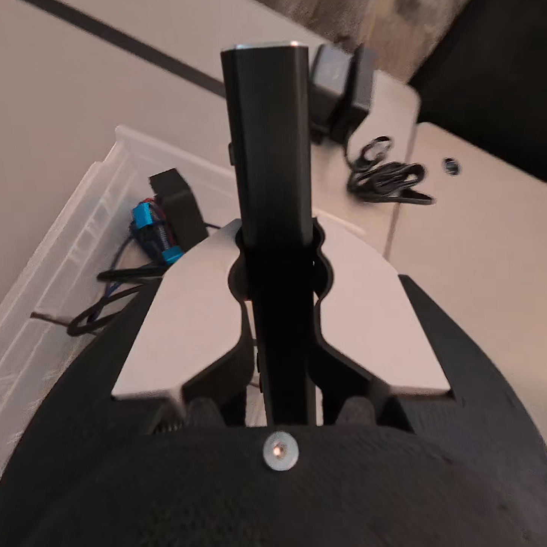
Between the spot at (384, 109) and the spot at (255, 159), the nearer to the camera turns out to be the spot at (255, 159).
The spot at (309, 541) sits 4.5 centimeters from the camera.
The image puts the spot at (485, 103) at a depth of 53.0 centimeters.
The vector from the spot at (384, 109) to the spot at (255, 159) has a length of 42.6 centimeters.
